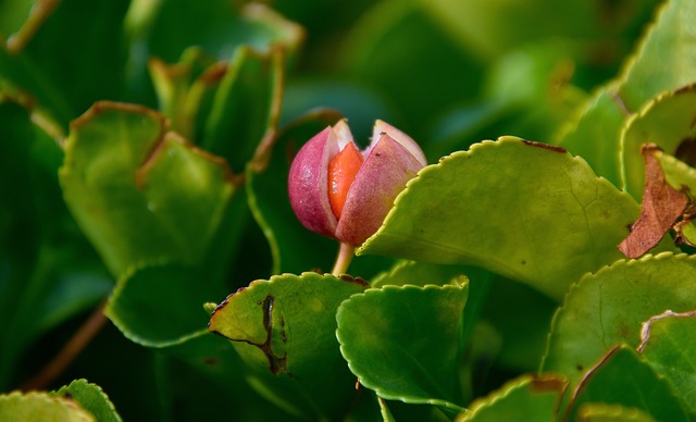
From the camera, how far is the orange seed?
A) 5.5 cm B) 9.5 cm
B)
